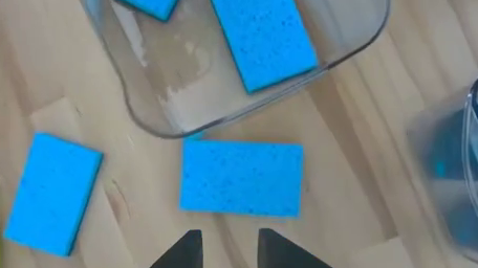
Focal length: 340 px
To put the blue sponge at (63, 163) dead centre, is aiming the camera a bit more to the right the correct fix? Format: JSON
=> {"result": "no"}
If arms enter from the left and right edges of the photo and the nearer arm always does the grasp, should the left arm take the blue sponge at (63, 163)? Format: JSON
=> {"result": "yes"}
